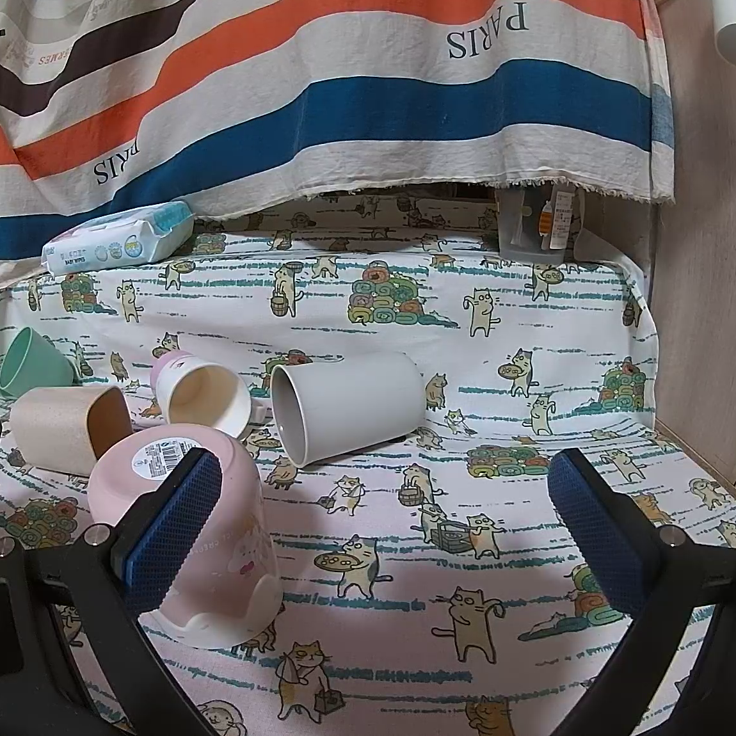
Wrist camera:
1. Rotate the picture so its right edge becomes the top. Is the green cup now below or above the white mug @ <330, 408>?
below
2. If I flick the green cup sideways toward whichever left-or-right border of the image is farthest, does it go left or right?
right
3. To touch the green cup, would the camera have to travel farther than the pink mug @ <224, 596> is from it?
yes
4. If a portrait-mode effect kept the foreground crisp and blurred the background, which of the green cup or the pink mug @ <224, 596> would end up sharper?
the pink mug
